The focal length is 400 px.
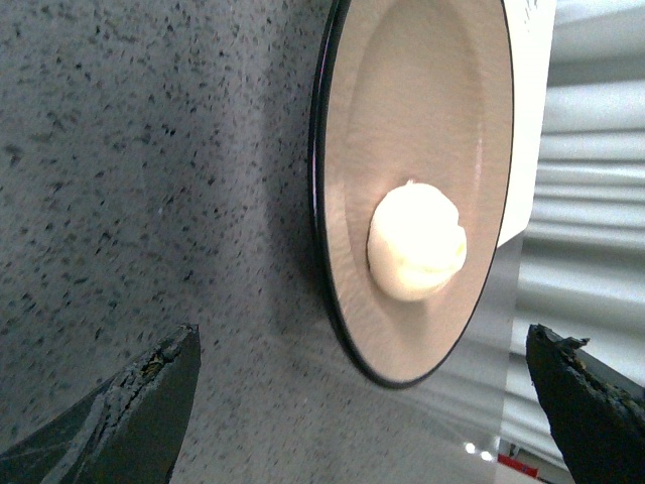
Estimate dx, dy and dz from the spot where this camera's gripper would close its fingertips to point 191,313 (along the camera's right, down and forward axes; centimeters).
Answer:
(-5.7, 0.2, 4.9)

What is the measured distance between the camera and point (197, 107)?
0.139m

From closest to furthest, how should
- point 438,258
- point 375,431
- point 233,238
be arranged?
point 233,238, point 438,258, point 375,431

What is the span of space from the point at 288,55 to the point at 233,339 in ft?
0.399

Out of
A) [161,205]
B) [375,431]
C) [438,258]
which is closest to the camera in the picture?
[161,205]

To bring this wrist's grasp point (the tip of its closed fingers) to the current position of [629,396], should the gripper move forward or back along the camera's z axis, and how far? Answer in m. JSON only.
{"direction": "back", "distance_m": 0.028}

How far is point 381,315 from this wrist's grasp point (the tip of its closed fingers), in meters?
0.089

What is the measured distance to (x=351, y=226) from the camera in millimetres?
182

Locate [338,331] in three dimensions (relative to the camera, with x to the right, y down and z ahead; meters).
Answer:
(0.005, 0.030, 0.142)

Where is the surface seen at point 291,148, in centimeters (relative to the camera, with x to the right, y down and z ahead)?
(-1.4, -4.4, 17.9)

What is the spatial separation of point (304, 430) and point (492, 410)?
47.8cm

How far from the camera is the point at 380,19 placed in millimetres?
150

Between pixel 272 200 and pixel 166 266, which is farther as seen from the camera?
pixel 272 200

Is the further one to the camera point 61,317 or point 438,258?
point 438,258

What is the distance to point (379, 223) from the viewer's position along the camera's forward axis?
186 millimetres

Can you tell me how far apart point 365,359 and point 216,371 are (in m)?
0.060

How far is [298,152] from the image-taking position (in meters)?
0.183

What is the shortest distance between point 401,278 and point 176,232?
100 mm

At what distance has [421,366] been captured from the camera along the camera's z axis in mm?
211

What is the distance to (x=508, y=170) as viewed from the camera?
0.291m

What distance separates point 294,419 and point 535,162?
50.0 centimetres

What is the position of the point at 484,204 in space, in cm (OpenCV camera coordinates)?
(11.3, -3.0, 28.1)

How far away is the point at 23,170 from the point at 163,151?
0.040 meters

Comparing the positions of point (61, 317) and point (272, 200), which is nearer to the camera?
point (61, 317)

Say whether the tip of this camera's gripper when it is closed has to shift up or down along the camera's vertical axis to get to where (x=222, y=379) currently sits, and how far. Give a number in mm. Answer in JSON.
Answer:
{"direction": "down", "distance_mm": 32}

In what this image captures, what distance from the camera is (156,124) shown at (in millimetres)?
129

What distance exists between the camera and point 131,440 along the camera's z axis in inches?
2.74
